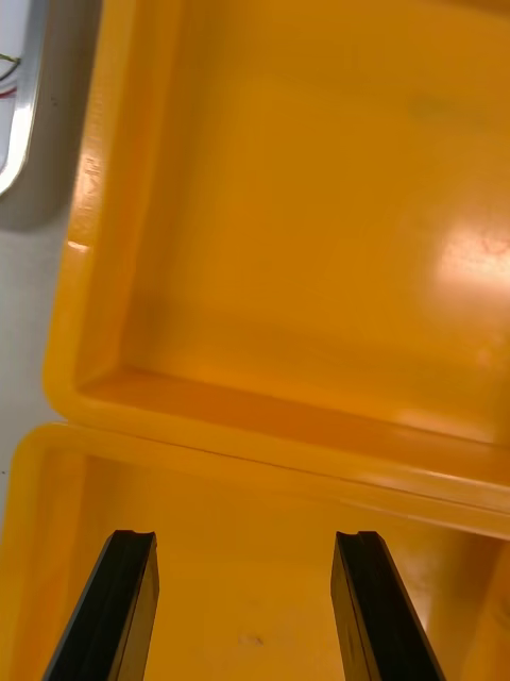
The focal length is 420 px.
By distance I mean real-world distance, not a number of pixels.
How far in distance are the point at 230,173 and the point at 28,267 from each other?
14.6 centimetres

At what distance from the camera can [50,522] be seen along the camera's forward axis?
247mm

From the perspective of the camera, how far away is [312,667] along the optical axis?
0.307 m

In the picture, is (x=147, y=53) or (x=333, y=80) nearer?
(x=147, y=53)

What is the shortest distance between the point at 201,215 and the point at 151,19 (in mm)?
105

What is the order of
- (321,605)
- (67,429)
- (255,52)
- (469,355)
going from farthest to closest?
(321,605) → (469,355) → (255,52) → (67,429)

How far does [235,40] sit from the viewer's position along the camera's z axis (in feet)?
0.841

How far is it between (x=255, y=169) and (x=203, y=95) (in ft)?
0.183

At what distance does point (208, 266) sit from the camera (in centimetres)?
27.3

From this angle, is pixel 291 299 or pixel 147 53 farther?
pixel 291 299

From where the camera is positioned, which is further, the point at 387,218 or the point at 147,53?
the point at 387,218

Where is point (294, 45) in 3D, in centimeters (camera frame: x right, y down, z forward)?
(3.0, -18.2, 25.7)

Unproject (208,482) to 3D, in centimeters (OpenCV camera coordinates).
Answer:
(-2.6, 9.9, 29.1)

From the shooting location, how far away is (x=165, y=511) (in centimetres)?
29.3

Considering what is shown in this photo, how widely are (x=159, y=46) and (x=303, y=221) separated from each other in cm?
13.2

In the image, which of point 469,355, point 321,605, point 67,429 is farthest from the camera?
point 321,605

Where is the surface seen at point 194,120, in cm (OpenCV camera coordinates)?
(-3.2, -13.8, 26.2)

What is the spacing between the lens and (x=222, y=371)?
0.282 metres

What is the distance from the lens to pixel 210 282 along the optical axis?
275 mm

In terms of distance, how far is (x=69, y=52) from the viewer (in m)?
0.259

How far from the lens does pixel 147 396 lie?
239 millimetres

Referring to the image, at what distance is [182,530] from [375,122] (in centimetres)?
30.1

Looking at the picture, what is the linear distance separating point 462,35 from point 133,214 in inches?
9.11
